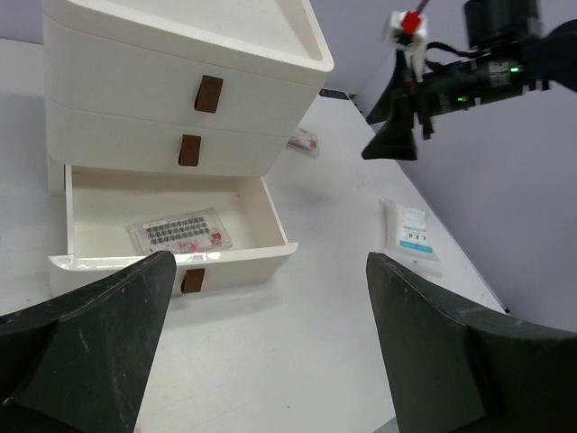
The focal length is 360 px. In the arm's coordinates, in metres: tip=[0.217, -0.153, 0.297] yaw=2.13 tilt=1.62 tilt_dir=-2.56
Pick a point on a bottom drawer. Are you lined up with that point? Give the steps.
Bottom drawer: pixel (106, 200)
Spot straight below the gripper: (143, 414)
Gap right in the picture ≈ -0.108 m
Gap up in the picture ≈ 0.231 m
Picture right, in the arm's axes = (cos(yaw), sin(yaw)) = (cos(2.13), sin(2.13)) = (-0.531, 0.848)
Picture up, in the arm's axes = (-sin(yaw), cos(yaw)) = (-0.848, -0.531)
Move = gap right × picture right + gap up × picture up = -0.108 × (-0.531, 0.848) + 0.231 × (-0.848, -0.531) = (-0.139, -0.214) m
Goal = tip + move = (0.217, -0.153) + (-0.139, -0.214) = (0.078, -0.367) m
Distance to move = √((-0.139)² + (-0.214)²) = 0.255 m
Lined up (within 0.02 m)? 0.255 ≥ 0.02, so no
